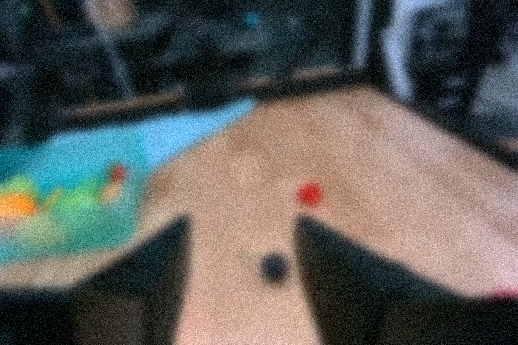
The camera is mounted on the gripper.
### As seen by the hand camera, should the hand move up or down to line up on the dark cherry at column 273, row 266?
down

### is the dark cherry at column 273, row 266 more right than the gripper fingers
Yes

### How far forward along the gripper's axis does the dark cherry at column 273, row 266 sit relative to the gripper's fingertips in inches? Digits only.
5

